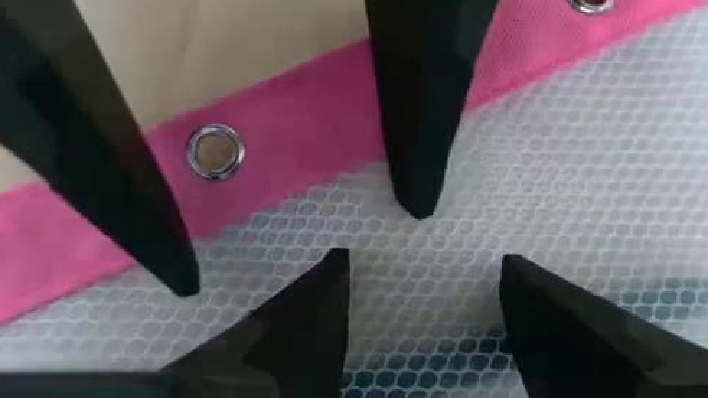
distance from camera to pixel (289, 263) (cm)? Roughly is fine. 11
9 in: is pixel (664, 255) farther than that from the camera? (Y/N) N
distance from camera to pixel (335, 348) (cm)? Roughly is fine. 9
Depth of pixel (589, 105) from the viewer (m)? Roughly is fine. 0.12
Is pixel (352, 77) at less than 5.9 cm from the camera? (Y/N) N
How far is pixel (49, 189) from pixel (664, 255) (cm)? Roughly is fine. 14
